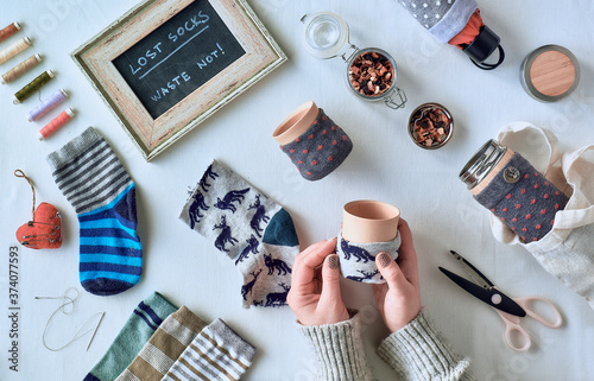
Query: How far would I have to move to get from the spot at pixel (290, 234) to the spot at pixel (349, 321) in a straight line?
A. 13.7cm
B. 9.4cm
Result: A. 13.7cm
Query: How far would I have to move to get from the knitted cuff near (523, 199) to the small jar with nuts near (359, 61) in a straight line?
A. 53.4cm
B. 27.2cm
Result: B. 27.2cm
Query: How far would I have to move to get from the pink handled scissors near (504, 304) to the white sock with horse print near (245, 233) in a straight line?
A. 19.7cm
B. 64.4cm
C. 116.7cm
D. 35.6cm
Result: D. 35.6cm
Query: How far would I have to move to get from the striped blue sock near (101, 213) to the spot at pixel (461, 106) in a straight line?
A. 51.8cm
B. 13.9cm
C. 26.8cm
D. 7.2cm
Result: A. 51.8cm
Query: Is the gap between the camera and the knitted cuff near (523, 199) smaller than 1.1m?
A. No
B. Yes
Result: B. Yes
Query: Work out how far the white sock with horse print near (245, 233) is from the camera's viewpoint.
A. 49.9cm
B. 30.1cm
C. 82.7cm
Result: C. 82.7cm
